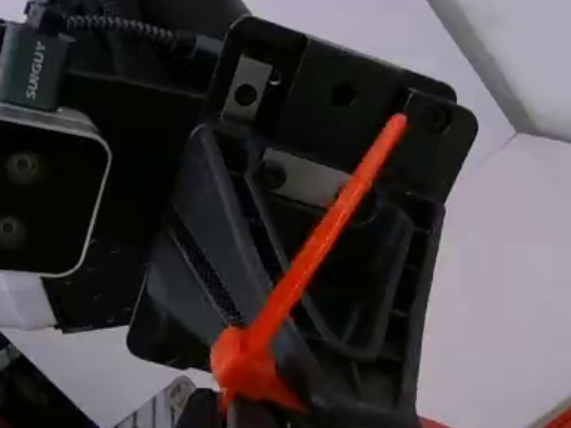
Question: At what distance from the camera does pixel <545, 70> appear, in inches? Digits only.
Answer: 30.1

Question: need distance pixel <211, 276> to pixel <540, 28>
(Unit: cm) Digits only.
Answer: 70.4

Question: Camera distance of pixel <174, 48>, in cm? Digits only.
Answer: 19.2

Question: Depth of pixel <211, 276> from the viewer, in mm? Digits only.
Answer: 122

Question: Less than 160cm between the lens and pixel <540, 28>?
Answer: yep

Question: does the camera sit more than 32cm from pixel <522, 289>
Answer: yep

